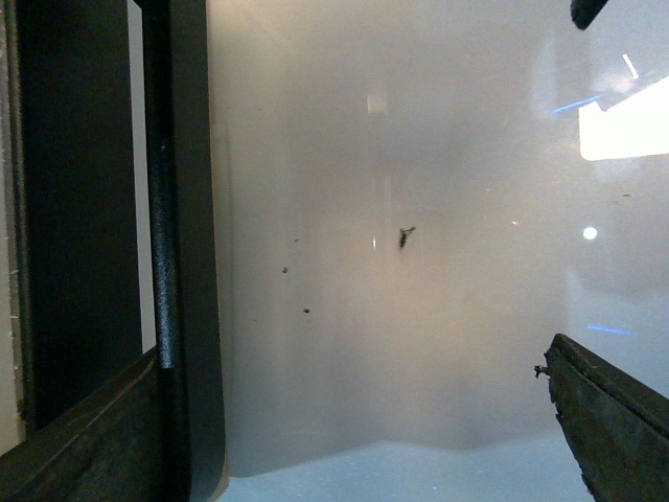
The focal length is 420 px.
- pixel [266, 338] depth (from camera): 10.8 inches.
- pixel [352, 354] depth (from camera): 9.9 inches.
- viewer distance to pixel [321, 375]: 10.2 inches.
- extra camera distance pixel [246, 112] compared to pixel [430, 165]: 1.7 inches.
